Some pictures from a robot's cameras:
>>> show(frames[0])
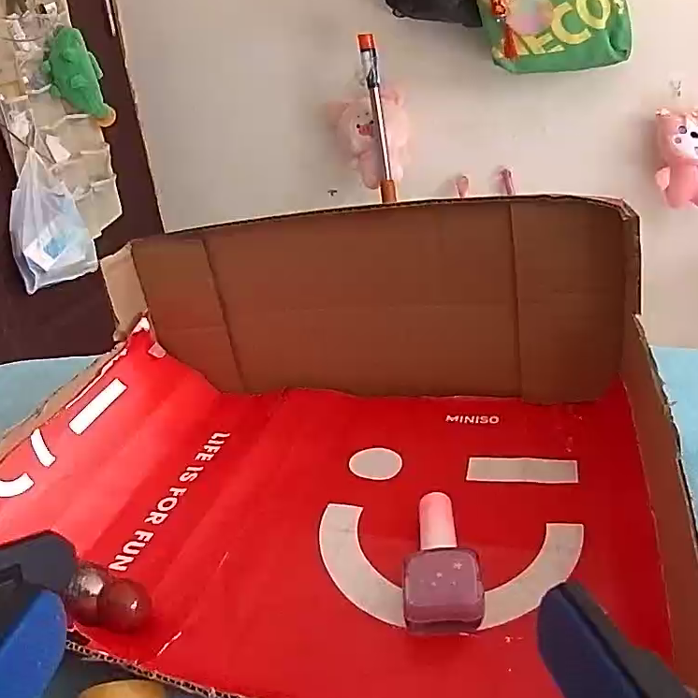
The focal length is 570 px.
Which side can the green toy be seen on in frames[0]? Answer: Left
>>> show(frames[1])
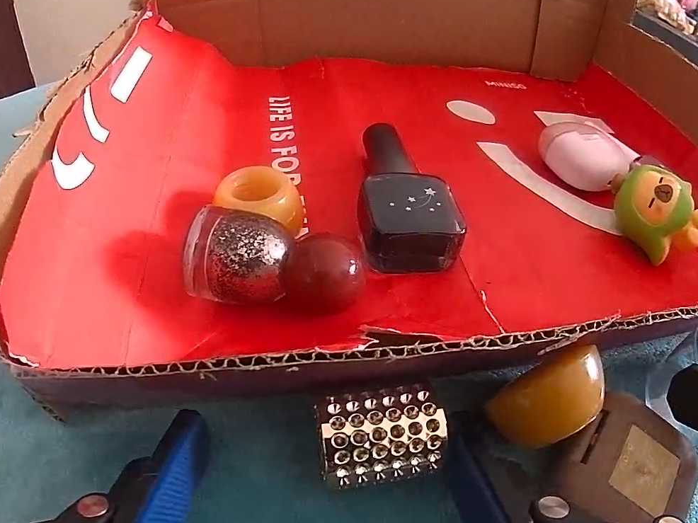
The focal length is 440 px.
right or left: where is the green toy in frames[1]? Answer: Right
